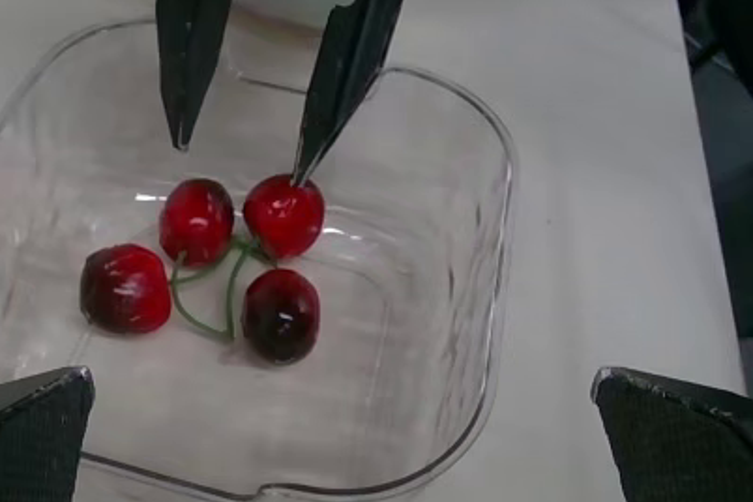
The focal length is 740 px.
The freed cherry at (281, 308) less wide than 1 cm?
no

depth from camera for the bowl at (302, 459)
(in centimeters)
approx. 24.3 cm

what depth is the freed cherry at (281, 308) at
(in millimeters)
approx. 241 mm

